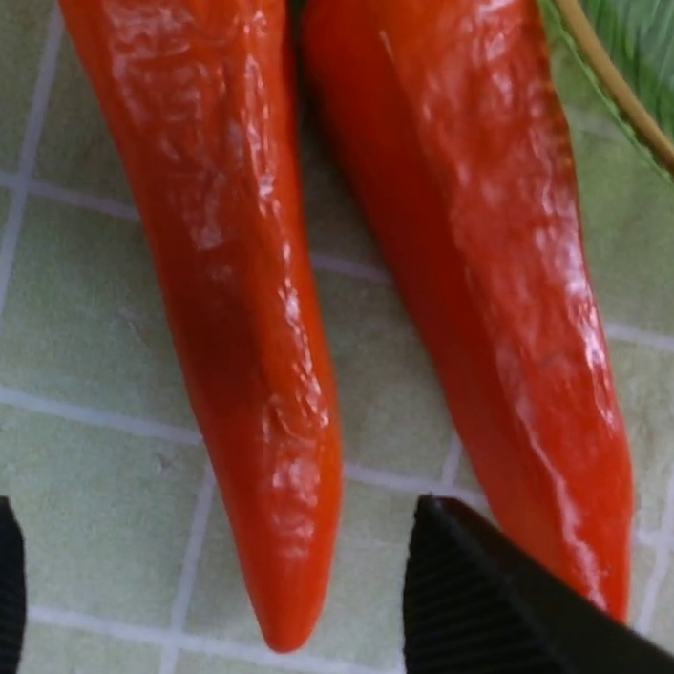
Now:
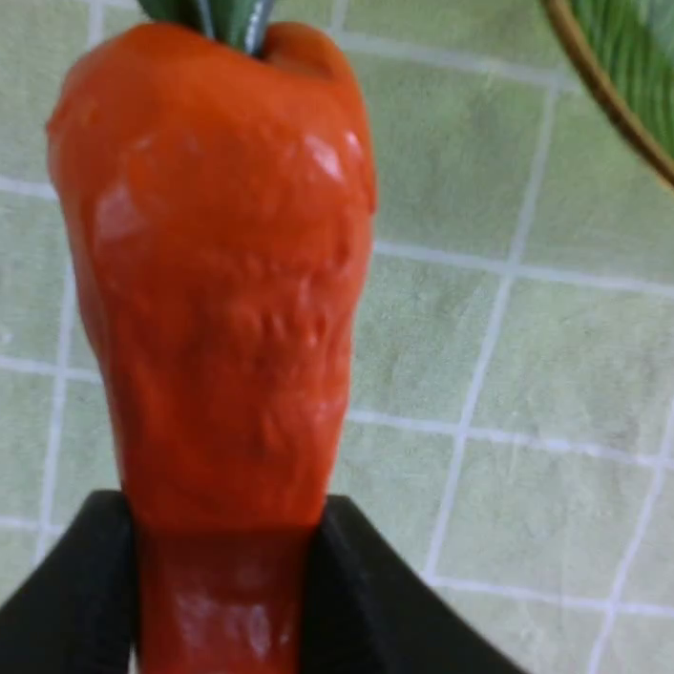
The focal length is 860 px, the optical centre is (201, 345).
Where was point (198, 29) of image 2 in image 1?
moved
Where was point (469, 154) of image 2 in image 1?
hidden
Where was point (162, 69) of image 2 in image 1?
moved
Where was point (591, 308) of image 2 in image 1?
hidden
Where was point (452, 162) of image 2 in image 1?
hidden
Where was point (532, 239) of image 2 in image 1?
hidden
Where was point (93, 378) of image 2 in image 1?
[15, 400]
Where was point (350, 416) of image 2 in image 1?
hidden
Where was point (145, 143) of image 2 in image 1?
moved
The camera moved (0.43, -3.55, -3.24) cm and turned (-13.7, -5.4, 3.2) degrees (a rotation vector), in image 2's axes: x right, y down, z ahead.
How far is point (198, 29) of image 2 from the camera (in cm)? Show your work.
Same point in image 1: it moved, so can't triangulate
Depth ≈ 8.6 cm
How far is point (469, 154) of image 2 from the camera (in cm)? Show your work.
Same point in image 1: hidden, so can't triangulate
Depth ≈ 18.6 cm
